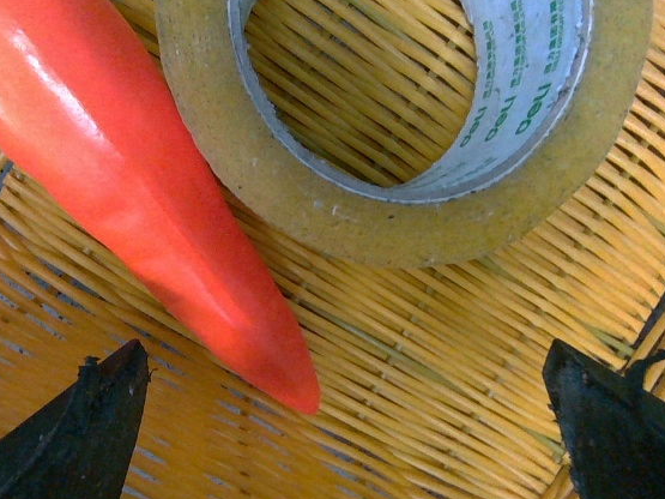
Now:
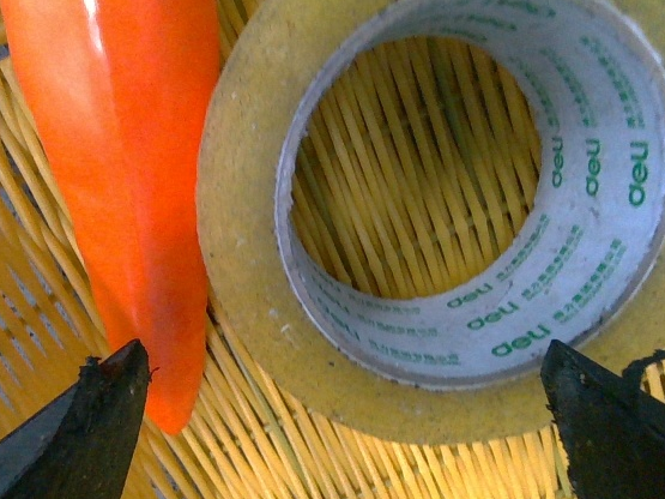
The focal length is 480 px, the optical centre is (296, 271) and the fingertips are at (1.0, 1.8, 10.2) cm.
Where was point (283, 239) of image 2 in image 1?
[285, 139]
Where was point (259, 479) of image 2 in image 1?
[414, 410]
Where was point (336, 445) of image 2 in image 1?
[455, 334]
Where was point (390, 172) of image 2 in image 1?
[341, 80]
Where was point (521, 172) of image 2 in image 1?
[443, 9]
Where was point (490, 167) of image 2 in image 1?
[417, 23]
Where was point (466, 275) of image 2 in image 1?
[460, 118]
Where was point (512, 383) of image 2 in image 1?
[548, 138]
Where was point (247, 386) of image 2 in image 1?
[350, 335]
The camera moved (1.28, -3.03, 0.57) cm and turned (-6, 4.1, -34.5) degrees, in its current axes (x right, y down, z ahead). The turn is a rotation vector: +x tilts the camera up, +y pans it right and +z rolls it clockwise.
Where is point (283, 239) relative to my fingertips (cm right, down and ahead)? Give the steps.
Same point in image 1: (285, 139)
Lens distortion: small
With the camera's turn undone = (285, 139) rotated by (6, -4.1, 34.5) degrees = (346, 94)
Parallax in y = 94 - 239 = -145 px
Pixels from centre = 94 - 271 = -177 px
Depth = (focal length * move down - pixels from centre * move ahead) / parallax = (480 * (-3.03) - (-177) * 0.57) / (-145) = (-1454.4 - (-100.89)) / (-145) = -1353.51 / (-145) = 9.3 cm
Right of the camera = (x - centre x) * depth / focal length = (283 - 296) * 9.3 / 480 = -0.3 cm
Down from the camera = (y - centre y) * depth / focal length = (239 - 271) * 9.3 / 480 = -0.6 cm
From the fingertips = (right, down, depth) - fingertips = (-0.3, -0.6, 9.3) - (1.0, 1.8, 10.2) = (-1.3, -2.4, -0.9) cm
If I closed now, would that point be between the fingertips? no
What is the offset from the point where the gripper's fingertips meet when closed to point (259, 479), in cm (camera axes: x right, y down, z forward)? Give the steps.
Same point in image 1: (414, 410)
Lens distortion: small
With the camera's turn undone = (414, 410) rotated by (6, -4.1, 34.5) degrees = (296, 389)
Parallax in y = 389 - 479 = -90 px
Pixels from centre = 389 - 271 = 118 px
Depth = (focal length * move down - pixels from centre * move ahead) / parallax = (480 * (-3.03) - 118 * 0.57) / (-90) = (-1454.4 - 67.26) / (-90) = -1521.66 / (-90) = 16.9 cm
Right of the camera = (x - centre x) * depth / focal length = (259 - 296) * 16.9 / 480 = -1.3 cm
Down from the camera = (y - centre y) * depth / focal length = (479 - 271) * 16.9 / 480 = 7.3 cm
From the fingertips = (right, down, depth) - fingertips = (-1.3, 7.3, 16.9) - (1.0, 1.8, 10.2) = (-2.3, 5.5, 6.7) cm
If I closed now, would that point be between the fingertips? no
